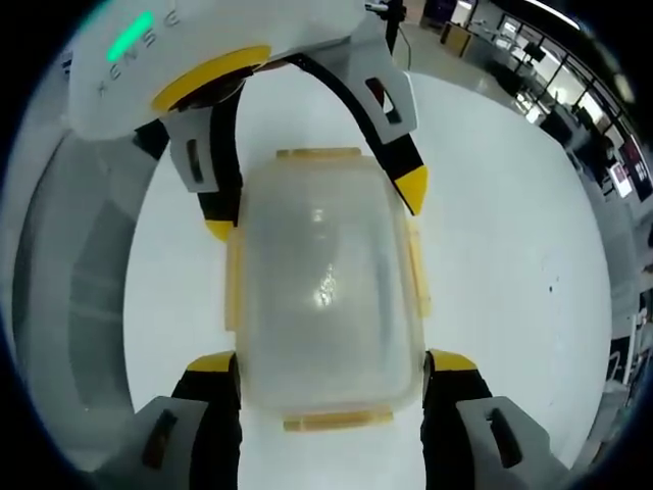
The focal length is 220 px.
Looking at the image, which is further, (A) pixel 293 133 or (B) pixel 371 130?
(A) pixel 293 133

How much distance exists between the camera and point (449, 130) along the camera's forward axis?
0.27 m

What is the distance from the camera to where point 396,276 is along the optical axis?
0.16 meters

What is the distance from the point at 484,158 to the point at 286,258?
1.106ft

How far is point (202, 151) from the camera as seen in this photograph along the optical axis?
3.41 inches

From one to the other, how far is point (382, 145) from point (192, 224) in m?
0.20

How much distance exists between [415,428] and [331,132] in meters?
0.35

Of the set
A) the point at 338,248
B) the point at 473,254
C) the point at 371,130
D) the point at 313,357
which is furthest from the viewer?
the point at 473,254

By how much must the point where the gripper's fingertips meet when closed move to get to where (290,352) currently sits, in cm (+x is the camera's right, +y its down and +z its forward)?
(-3.9, 1.6, 1.1)

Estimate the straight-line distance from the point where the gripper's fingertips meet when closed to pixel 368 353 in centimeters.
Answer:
2.5

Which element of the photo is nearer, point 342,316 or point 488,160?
point 342,316

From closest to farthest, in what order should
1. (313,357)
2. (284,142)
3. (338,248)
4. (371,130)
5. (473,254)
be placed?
(371,130)
(313,357)
(338,248)
(473,254)
(284,142)

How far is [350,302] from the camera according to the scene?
0.15m

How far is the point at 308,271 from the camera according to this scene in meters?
0.16

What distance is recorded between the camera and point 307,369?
0.444 ft

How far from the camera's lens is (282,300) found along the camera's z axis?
149 mm

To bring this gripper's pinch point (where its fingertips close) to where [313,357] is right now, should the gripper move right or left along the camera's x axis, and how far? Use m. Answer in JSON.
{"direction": "left", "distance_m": 0.023}

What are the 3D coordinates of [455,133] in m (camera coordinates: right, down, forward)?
(0.206, -0.194, 0.272)

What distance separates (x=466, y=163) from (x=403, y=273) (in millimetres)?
223

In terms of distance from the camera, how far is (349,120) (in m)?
0.26

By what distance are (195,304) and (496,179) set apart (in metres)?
0.43

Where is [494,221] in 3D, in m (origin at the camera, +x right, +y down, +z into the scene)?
(0.216, -0.040, 0.222)

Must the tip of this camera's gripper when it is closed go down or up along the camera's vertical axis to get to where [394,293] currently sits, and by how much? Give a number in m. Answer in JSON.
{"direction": "up", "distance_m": 0.024}

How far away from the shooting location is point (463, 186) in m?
0.23

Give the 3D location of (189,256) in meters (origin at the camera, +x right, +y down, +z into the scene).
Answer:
(-0.144, 0.005, 0.188)

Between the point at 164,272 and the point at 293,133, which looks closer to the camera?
the point at 164,272

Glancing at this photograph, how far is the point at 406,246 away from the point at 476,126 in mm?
351
